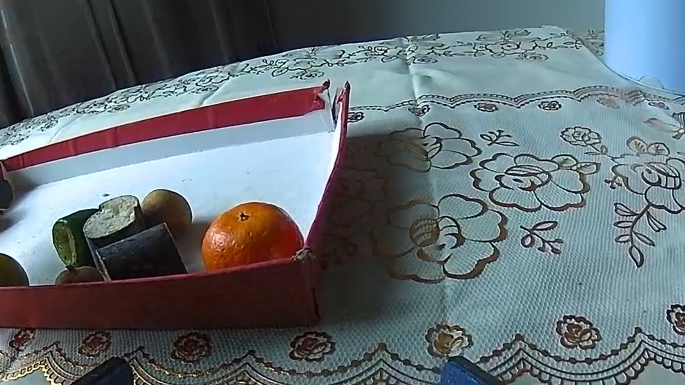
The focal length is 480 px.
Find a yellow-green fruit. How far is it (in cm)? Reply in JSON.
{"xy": [166, 206], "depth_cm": 25.3}
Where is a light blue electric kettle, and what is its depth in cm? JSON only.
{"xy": [666, 28], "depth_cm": 28.2}
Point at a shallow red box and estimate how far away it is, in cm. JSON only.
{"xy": [276, 146], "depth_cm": 33.0}
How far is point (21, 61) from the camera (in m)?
0.706
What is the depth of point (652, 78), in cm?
31.3
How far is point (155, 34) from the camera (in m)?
0.936
